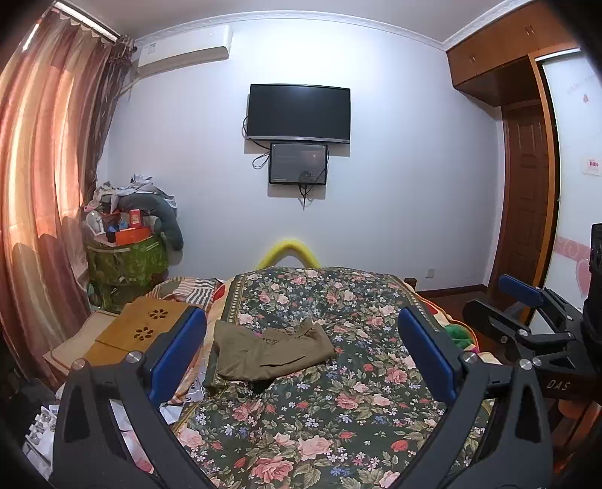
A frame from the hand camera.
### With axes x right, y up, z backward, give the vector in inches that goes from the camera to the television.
-0.8, 35.8, -56.9

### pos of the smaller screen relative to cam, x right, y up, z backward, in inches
-1.2, 21.4, -60.3

